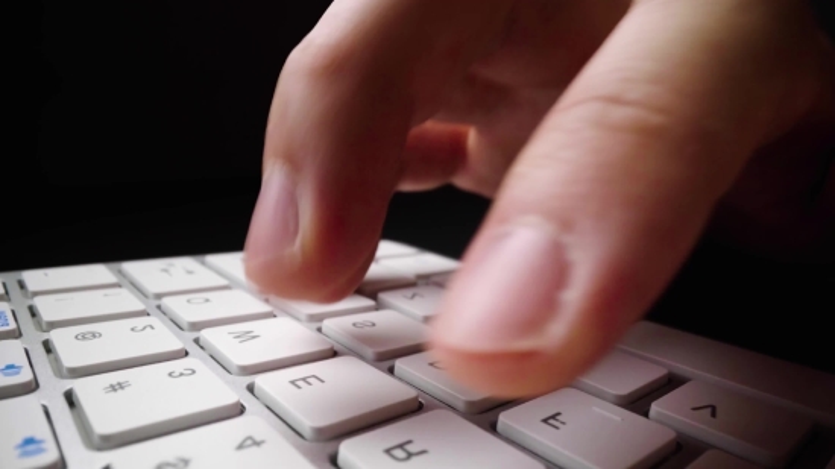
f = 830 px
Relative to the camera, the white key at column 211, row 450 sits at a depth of 7 centimetres.
